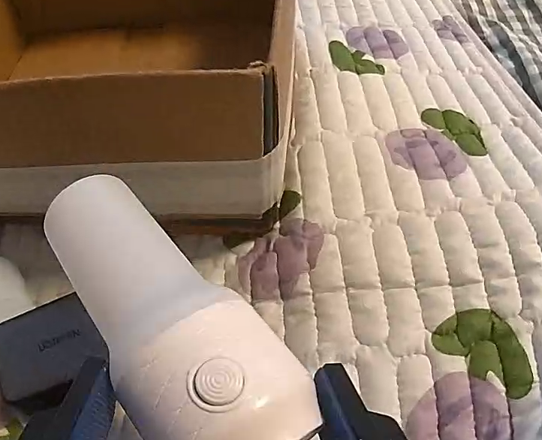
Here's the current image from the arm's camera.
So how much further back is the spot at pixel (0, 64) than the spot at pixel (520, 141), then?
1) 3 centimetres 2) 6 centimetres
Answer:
2
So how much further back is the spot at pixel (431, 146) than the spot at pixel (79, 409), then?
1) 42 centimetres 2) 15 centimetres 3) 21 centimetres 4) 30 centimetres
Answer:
2
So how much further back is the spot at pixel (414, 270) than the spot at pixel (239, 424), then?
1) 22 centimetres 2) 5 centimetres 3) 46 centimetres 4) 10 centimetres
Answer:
4
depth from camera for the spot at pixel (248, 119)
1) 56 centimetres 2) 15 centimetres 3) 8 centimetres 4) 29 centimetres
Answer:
2
